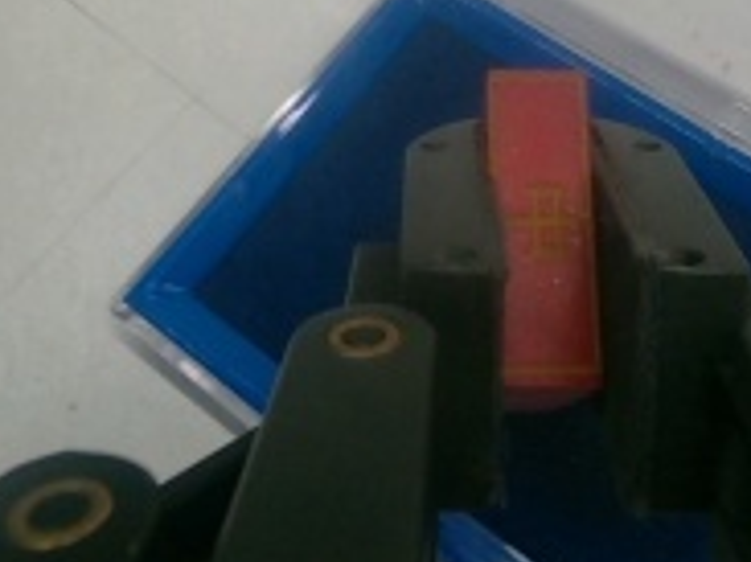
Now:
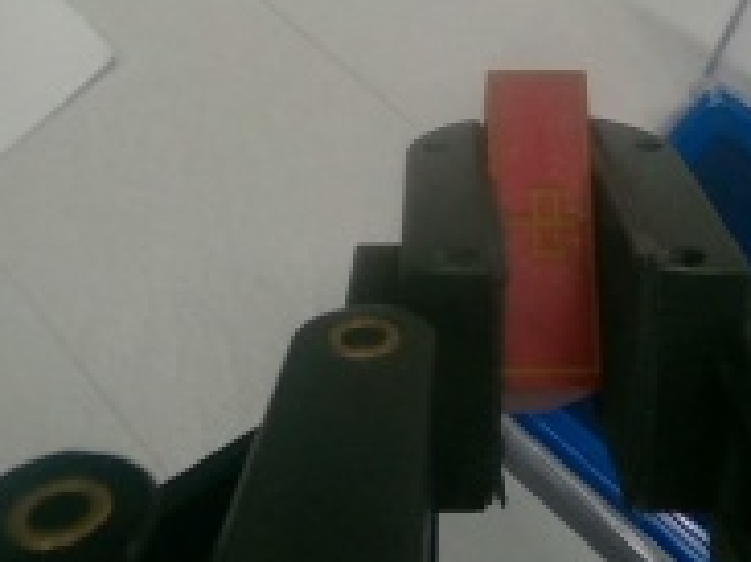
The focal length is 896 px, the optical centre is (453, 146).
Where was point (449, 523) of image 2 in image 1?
hidden
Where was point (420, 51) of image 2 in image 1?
out of view
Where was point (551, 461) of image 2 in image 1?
[229, 395]
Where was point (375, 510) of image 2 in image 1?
on the gripper
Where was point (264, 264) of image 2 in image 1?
out of view
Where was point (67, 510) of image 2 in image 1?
on the gripper
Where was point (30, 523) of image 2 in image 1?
on the gripper
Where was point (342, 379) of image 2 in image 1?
on the gripper
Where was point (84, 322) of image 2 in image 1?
out of view
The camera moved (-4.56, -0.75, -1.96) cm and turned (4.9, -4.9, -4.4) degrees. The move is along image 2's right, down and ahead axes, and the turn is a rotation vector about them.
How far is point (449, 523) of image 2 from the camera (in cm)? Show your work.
In image 1: hidden, so can't triangulate
Estimated depth ≈ 17.2 cm
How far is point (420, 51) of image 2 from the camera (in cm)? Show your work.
In image 1: out of view, so can't triangulate
Estimated depth ≈ 22.6 cm
